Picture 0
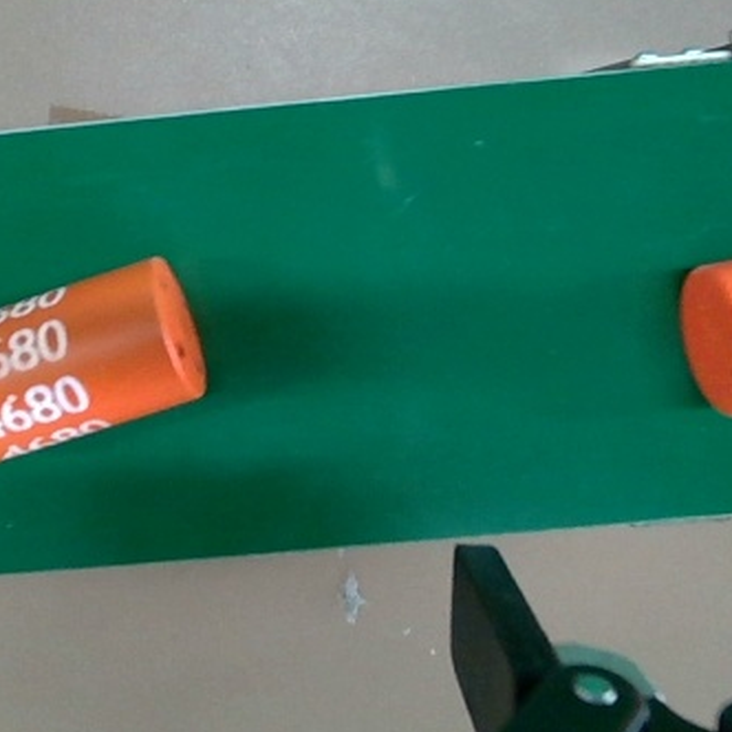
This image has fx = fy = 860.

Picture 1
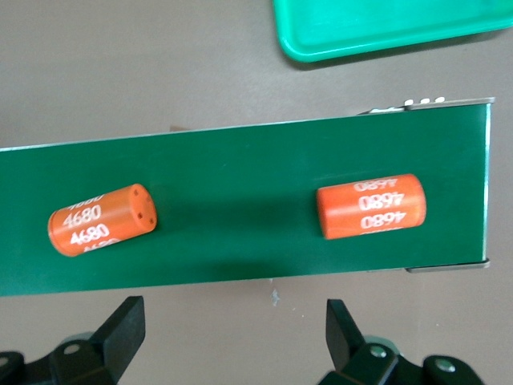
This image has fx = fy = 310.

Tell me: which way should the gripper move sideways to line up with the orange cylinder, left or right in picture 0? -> left
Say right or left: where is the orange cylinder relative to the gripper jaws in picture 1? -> left
